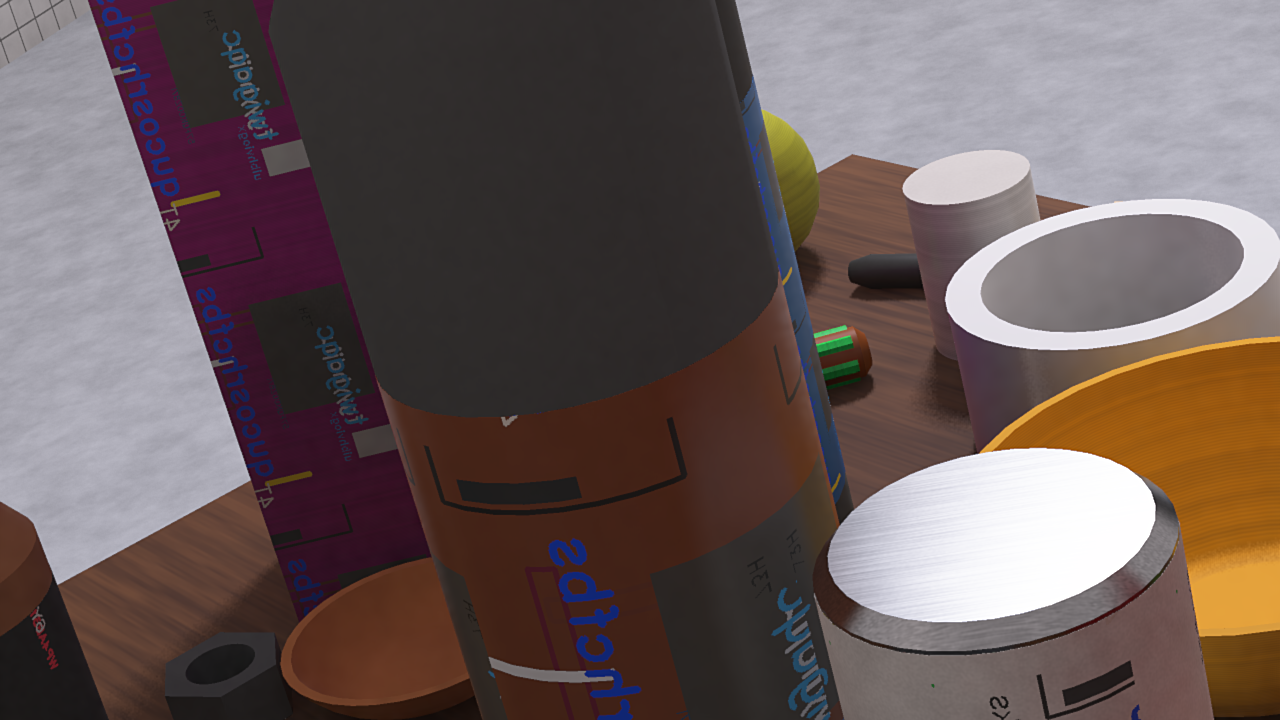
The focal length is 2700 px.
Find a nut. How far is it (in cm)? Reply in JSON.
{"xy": [229, 679], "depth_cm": 75.1}
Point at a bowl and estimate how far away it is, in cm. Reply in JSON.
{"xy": [380, 648], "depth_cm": 77.3}
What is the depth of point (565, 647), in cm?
55.8
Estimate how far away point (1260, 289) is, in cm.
74.8
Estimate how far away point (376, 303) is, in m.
0.54
